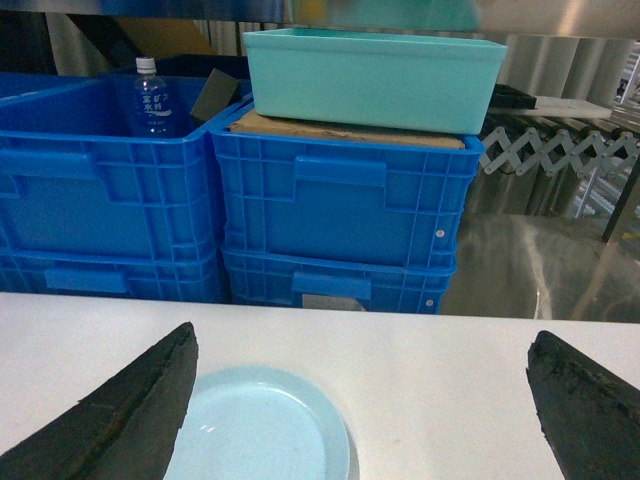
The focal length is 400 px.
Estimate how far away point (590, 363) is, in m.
0.086
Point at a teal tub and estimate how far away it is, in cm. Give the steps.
Pixel: (372, 75)
Opposite edges: (249, 71), (493, 88)
Size in the image = √((493 - 249)² + (88 - 71)²) = 245 px
Real size ≈ 29.9 cm
Depth = focal length · real size / size in the image = 400 · 29.9 / 245 = 48.8 cm
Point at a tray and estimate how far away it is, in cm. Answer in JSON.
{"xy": [262, 431], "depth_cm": 35.7}
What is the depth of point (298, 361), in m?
0.436
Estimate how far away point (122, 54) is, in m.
1.215
